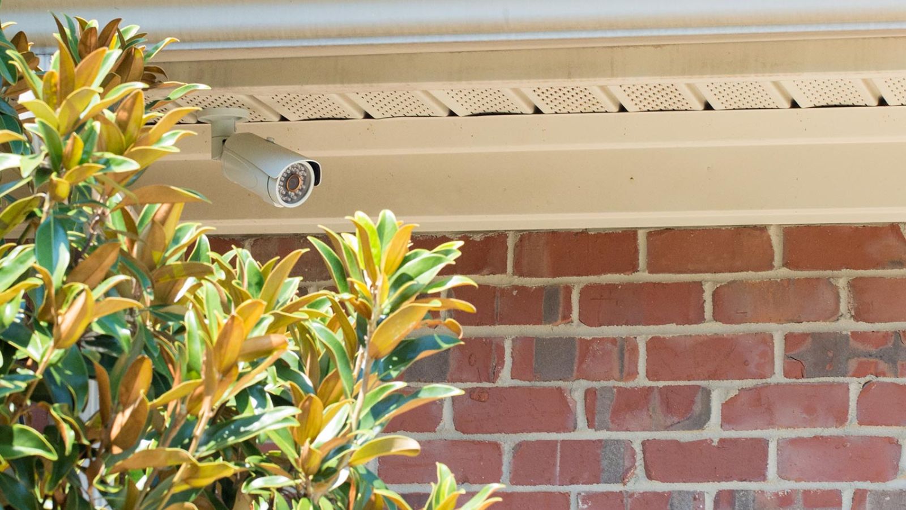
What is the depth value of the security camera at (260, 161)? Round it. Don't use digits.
two hundred twenty-five centimetres
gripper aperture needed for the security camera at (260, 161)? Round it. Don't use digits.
eight centimetres
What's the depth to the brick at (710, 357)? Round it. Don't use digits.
two hundred sixty-seven centimetres
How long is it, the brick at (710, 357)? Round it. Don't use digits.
twenty-three centimetres
